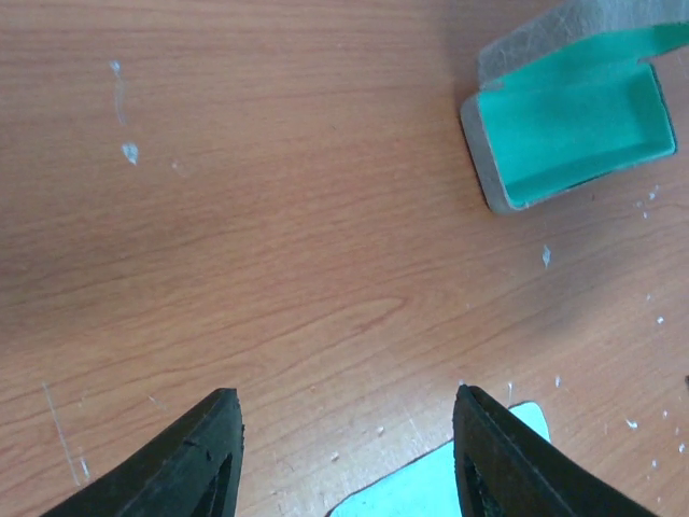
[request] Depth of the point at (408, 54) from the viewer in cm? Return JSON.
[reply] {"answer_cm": 21.9}
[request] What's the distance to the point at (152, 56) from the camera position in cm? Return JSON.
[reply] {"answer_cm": 16.8}
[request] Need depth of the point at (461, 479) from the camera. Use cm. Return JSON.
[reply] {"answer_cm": 9.1}
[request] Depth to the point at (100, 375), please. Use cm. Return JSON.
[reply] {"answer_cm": 15.0}
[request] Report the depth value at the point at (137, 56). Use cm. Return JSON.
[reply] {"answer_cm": 16.6}
